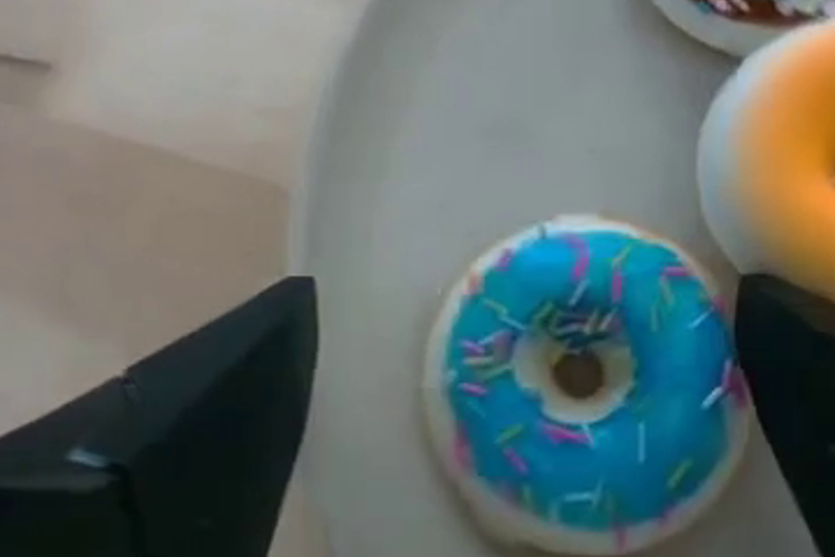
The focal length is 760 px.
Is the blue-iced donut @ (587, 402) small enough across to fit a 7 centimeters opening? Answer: yes
